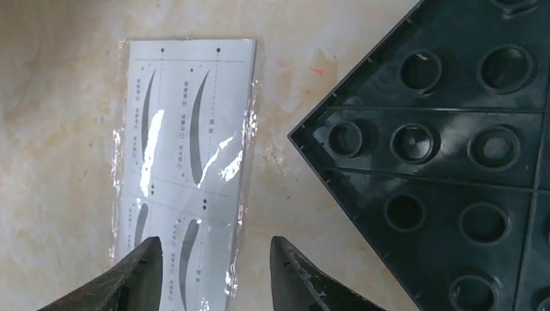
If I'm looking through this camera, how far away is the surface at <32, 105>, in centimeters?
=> 27.9 cm
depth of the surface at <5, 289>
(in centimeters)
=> 31.5 cm
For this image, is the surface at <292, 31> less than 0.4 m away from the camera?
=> yes
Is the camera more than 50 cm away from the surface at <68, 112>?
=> no
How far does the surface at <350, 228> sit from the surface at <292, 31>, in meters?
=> 0.082 m
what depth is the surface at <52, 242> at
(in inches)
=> 10.8 in
